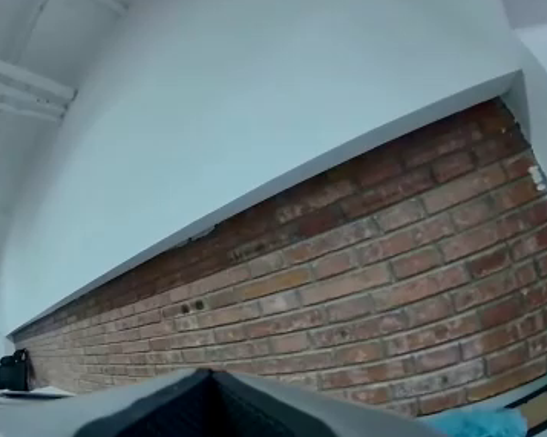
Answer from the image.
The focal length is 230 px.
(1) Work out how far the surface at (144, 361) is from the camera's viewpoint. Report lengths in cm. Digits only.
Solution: 76.8
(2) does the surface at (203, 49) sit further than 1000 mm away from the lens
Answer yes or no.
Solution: No
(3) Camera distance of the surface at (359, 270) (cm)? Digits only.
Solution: 57.7
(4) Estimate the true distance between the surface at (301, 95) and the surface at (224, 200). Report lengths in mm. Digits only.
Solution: 314
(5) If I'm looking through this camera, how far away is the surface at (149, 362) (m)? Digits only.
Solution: 0.758
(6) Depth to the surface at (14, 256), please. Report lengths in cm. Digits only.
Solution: 152.9
